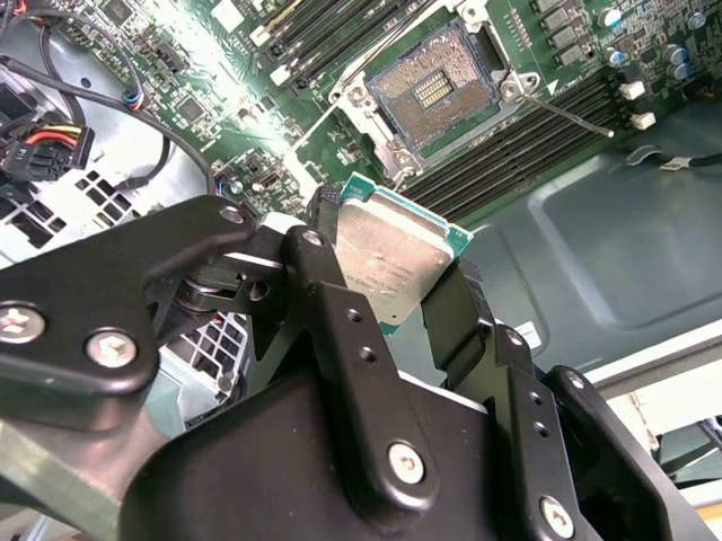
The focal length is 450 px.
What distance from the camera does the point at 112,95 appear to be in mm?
263

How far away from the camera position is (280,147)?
274 mm

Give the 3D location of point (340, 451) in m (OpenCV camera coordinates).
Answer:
(-0.003, 0.028, 0.068)

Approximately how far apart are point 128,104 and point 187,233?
193mm

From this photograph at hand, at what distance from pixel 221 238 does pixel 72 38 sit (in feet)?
0.782

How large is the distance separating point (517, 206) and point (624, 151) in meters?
0.068

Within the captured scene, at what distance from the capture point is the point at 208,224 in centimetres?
10.1

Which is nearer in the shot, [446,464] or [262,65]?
[446,464]

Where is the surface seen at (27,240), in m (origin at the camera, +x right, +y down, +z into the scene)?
(-0.171, -0.014, 0.228)

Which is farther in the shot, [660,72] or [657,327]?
[660,72]

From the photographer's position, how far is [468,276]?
0.148 metres

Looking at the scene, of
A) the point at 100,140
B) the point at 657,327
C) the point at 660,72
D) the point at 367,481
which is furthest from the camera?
the point at 100,140

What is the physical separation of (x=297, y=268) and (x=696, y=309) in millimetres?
167

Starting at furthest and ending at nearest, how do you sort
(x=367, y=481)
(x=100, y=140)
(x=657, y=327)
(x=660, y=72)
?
1. (x=100, y=140)
2. (x=660, y=72)
3. (x=657, y=327)
4. (x=367, y=481)

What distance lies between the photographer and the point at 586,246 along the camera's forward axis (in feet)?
0.763

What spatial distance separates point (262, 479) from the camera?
6.0 cm

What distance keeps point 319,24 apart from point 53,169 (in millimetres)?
146

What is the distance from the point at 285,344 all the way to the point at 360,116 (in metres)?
0.188

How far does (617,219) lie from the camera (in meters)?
0.233

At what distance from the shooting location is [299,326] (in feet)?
0.311

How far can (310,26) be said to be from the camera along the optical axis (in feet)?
0.759

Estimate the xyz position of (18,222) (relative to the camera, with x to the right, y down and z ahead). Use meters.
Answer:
(-0.177, -0.023, 0.229)

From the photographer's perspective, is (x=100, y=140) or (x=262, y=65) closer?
(x=262, y=65)
